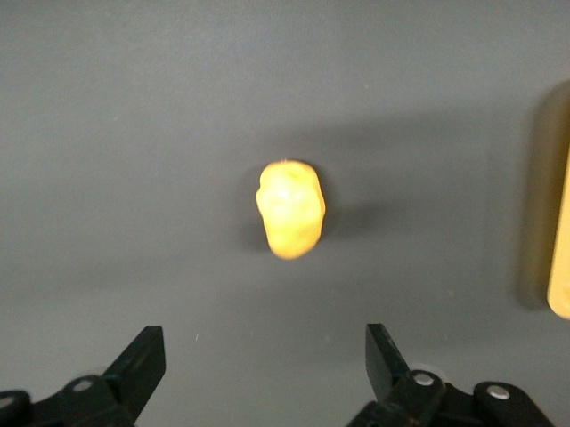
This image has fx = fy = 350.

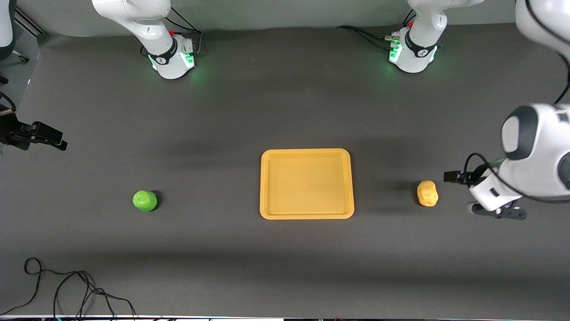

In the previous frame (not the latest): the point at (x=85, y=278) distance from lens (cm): 38.7
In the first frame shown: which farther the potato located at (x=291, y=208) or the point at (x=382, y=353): potato located at (x=291, y=208)
